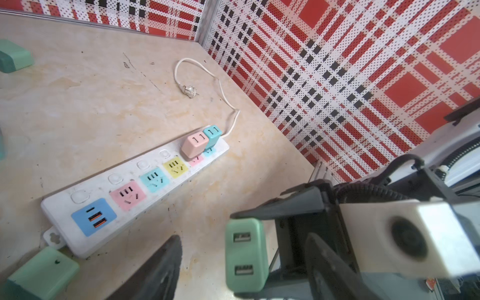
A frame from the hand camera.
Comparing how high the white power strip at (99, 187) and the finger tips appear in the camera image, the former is higher.
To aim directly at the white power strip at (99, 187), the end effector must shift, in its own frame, down.
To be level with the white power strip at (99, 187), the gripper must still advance 126 millimeters.
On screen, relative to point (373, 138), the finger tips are lower.
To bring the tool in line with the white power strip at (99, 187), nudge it left.
